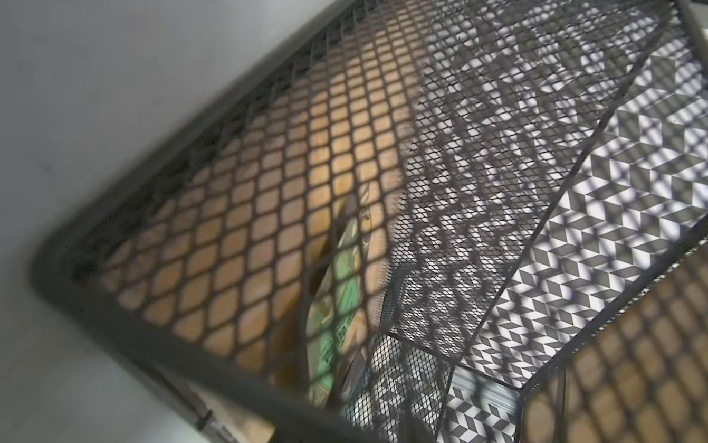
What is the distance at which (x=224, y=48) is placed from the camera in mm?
65

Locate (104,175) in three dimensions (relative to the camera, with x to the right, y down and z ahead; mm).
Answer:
(-38, -6, 50)

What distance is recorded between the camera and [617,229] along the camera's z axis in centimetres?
11.8

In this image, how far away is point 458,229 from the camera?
0.295 ft

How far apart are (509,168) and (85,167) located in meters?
0.09

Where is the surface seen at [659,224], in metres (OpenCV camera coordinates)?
(0.090, 0.000, 0.113)

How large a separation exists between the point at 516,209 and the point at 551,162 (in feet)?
0.05

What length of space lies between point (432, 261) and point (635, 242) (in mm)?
72

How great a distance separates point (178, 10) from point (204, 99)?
0.02 meters

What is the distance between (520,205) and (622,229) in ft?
0.14

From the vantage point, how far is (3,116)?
35 mm

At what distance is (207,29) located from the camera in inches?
2.31

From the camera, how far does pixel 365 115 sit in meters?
0.09

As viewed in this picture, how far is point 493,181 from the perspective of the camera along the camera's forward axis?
9.5 cm

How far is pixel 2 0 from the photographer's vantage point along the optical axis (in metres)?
0.03

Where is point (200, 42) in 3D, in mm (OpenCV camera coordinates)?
(-26, -29, 58)

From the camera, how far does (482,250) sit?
0.304 feet
